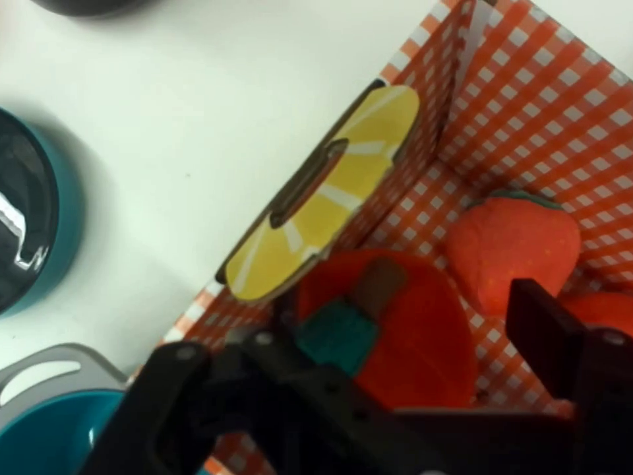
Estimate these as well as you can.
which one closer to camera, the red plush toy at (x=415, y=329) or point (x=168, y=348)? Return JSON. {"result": "point (x=168, y=348)"}
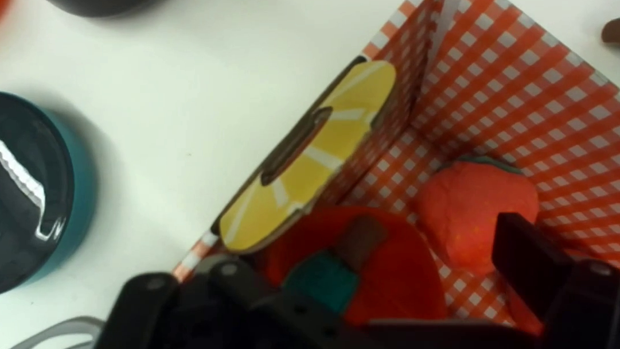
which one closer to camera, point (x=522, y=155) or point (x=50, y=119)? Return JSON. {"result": "point (x=522, y=155)"}
